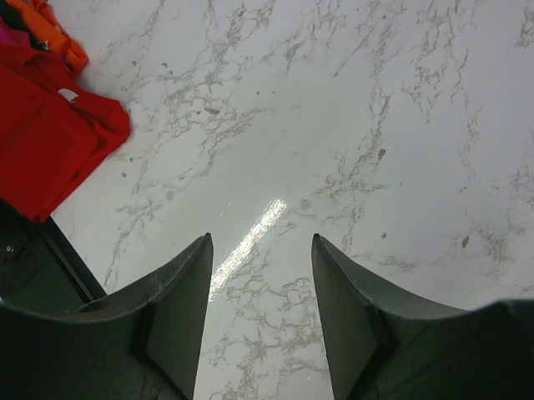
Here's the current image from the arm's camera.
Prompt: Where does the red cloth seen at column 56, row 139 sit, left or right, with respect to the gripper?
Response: left

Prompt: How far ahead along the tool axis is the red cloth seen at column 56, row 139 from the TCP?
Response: approx. 29.0 cm

